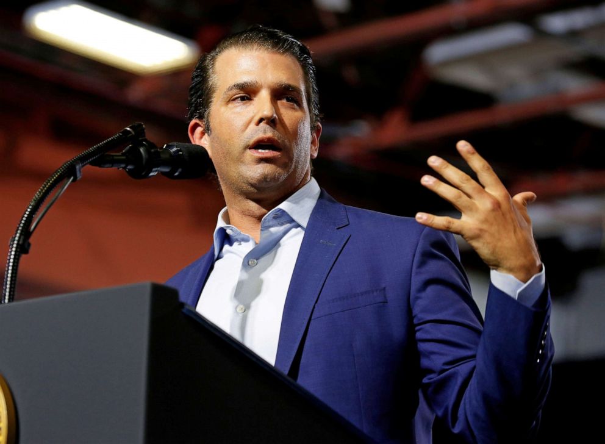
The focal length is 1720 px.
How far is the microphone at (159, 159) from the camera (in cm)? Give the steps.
Opposite edges: (89, 163), (212, 163)
Physical span across the view ≈ 19.0 cm
Apparent span = 212 - 89 = 123 px
Distance = focal length * physical span / apparent span = 1720 * 19.0 / 123 = 265.7 cm
